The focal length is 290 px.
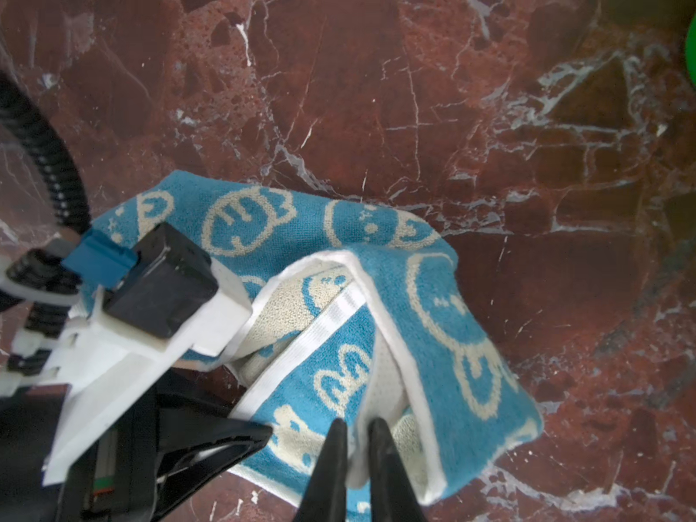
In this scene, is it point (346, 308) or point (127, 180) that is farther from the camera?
point (127, 180)

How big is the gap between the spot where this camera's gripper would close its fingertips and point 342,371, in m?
0.08

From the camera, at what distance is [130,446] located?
0.415 ft

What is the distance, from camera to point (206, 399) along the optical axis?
174 mm

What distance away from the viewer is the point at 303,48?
194mm

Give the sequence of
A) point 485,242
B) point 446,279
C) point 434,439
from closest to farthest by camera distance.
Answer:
point 434,439 < point 446,279 < point 485,242

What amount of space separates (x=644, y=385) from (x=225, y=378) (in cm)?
26.9

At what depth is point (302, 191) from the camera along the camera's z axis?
0.651 feet

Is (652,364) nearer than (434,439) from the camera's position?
No

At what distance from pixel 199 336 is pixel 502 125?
19.5cm

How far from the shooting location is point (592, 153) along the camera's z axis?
17.0 centimetres

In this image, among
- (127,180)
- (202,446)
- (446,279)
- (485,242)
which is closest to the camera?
(446,279)

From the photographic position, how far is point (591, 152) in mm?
170

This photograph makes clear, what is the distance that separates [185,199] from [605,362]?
10.55 inches

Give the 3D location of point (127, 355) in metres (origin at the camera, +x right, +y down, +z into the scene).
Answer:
(-0.083, 0.034, 0.114)

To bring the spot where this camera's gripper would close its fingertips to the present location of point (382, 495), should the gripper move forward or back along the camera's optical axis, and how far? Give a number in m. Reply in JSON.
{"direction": "back", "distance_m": 0.030}

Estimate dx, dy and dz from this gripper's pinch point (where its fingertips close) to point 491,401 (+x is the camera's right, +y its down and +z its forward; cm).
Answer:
(5.3, -0.1, 1.5)

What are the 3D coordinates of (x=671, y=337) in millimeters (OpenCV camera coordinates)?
(191, 42, 168)

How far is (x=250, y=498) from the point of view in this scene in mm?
214

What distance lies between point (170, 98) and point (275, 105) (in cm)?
7.7

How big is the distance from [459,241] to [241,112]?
0.17 metres

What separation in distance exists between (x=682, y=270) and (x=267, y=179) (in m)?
0.26

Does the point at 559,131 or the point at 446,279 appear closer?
the point at 446,279

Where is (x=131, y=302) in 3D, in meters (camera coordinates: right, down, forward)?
(-0.073, 0.013, 0.102)

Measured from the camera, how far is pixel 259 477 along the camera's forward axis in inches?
7.68

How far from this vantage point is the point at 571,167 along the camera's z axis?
17.2cm

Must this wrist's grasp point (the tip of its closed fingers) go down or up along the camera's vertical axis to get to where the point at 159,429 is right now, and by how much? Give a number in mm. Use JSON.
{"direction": "down", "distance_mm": 23}
